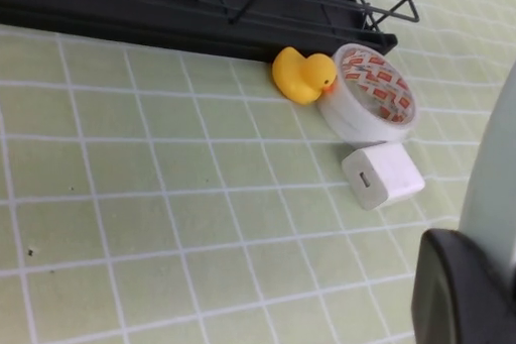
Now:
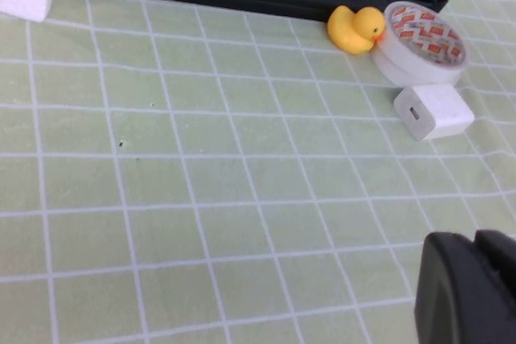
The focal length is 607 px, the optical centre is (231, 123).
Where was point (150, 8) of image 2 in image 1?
[68, 50]
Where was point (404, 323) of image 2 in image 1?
out of view
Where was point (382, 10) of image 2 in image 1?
[333, 56]
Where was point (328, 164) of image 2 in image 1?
[275, 251]
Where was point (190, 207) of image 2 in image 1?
[119, 333]
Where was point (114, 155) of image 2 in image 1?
[21, 270]
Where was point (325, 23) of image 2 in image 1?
[269, 65]
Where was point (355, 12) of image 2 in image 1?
[304, 57]
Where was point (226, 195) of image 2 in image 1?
[161, 310]
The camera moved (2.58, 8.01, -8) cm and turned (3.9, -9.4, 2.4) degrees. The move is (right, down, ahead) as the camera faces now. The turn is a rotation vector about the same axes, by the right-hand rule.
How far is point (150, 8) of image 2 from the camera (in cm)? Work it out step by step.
Match in image 1: (68, 50)
Lens distortion: small
With the camera's turn undone = (68, 50) rotated by (-3.9, 9.4, -2.4) degrees = (170, 98)
Shift in y = 98 - 8 = 90 px
Pixels from centre = 98 - 123 = -25 px
Depth = (focal length * move down - pixels from centre * move ahead) / shift = (607 * 8.01 - (-25) * (-8)) / 90 = (4862.07 - 200) / 90 = 4662.07 / 90 = 51.8 cm
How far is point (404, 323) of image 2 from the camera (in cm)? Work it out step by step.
Match in image 1: out of view, so can't triangulate
Depth ≈ 40.9 cm
